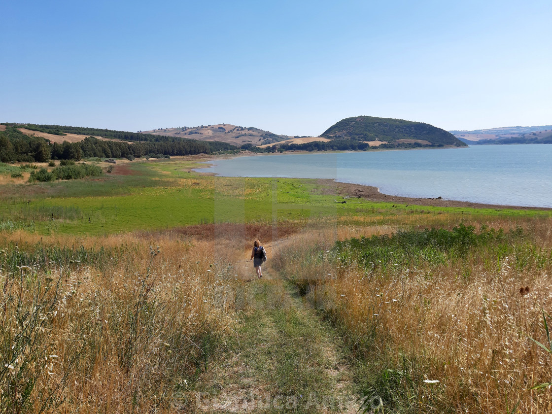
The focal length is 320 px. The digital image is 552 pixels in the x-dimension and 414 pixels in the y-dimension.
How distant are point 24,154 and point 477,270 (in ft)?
269

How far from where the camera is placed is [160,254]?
1059cm

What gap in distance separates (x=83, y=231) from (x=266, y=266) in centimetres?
1314

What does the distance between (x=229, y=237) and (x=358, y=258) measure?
35.0 ft

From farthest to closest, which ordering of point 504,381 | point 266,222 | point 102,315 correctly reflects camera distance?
point 266,222 > point 102,315 > point 504,381

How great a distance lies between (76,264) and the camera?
8.94 m

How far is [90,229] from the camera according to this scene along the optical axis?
66.5ft

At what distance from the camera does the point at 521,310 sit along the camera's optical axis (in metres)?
4.07

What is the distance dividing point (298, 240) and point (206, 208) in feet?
58.2

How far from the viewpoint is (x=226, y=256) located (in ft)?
38.2

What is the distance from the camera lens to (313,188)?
46219 millimetres

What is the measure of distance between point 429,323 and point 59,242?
13580mm

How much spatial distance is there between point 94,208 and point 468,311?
29908mm

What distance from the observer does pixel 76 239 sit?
47.5 ft

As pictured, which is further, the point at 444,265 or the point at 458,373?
the point at 444,265

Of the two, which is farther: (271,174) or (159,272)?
(271,174)

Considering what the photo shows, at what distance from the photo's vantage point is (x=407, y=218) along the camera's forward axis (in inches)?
963

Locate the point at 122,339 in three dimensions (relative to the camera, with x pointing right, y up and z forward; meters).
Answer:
(-1.99, -1.72, 4.13)

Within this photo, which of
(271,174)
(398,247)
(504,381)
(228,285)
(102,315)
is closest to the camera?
(504,381)

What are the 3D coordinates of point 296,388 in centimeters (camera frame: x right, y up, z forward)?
(28, -243, 426)

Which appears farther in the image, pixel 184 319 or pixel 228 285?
pixel 228 285

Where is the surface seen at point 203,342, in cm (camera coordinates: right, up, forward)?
(-118, -223, 522)

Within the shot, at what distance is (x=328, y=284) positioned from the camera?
320 inches
